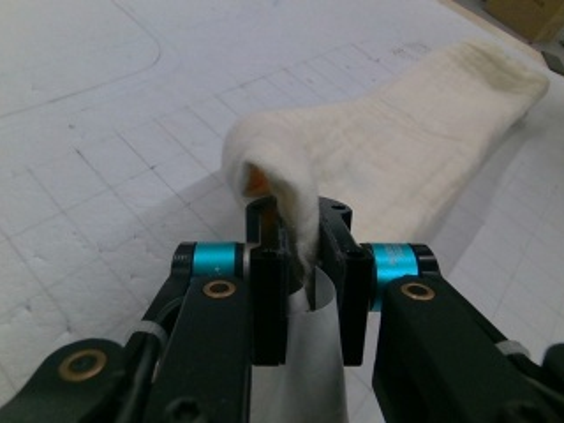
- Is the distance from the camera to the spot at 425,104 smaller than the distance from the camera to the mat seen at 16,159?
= nope
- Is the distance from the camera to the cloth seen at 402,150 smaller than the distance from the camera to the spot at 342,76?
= yep
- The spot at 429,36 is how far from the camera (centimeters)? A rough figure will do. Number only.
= 34
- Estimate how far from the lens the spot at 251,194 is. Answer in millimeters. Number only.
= 135
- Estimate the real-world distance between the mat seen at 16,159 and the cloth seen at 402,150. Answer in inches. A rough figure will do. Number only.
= 7
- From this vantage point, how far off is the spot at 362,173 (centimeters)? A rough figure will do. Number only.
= 19
